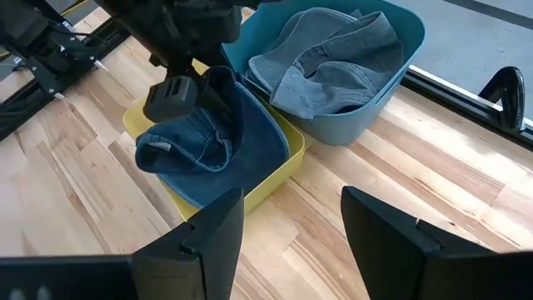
Q1. Determine the left-right offset of the shallow yellow bin at pixel [137, 124] from the fingertips. Use cm. No need to be exact.
A1. 24 left

Q2. left shift needed to align gripper with the denim at pixel [211, 151]?
A2. Yes.

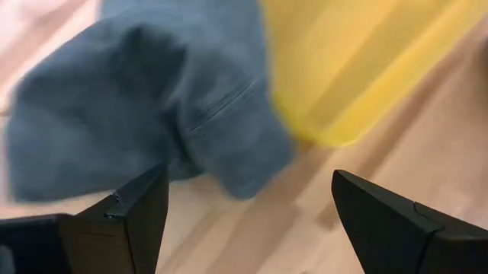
Q3. Determine the left-right offset of the yellow bin at pixel [358, 48] from the fingertips. Use cm. No need to be exact.
A3. 10 right

